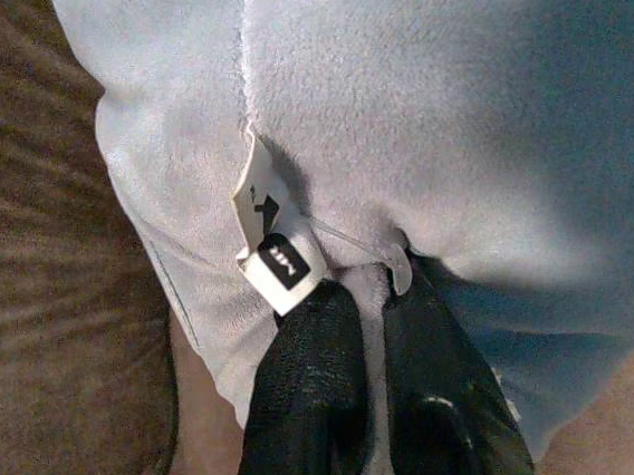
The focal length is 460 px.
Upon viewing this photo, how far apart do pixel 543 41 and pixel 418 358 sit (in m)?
0.048

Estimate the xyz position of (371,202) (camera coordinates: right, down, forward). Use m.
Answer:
(0.009, -0.006, 0.079)

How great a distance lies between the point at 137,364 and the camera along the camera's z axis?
1.764 ft

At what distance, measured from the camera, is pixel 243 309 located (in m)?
0.119

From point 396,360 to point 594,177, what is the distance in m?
0.043

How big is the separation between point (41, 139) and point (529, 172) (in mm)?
492

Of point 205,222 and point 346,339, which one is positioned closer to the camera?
point 346,339

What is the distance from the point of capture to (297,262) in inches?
3.28

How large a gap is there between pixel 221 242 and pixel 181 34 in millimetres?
43

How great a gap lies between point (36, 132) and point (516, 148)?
491 mm

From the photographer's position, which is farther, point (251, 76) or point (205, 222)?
point (205, 222)

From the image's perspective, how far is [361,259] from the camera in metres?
0.086

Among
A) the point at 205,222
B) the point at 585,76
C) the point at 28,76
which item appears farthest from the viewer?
the point at 28,76

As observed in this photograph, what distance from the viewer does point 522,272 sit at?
0.085m

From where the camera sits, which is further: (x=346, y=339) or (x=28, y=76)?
(x=28, y=76)

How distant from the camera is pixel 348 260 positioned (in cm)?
8.6

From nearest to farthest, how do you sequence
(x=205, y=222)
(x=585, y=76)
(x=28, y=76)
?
(x=585, y=76) < (x=205, y=222) < (x=28, y=76)

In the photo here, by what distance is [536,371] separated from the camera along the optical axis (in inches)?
3.93

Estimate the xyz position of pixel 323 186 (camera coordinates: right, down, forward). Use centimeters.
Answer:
(0.1, -0.9, 8.1)

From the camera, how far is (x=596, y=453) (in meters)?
0.312

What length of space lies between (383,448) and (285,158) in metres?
0.051

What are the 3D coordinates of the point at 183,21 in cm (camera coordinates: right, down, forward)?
(-2.5, -4.0, 8.4)

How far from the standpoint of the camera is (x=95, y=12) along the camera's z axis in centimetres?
9.6
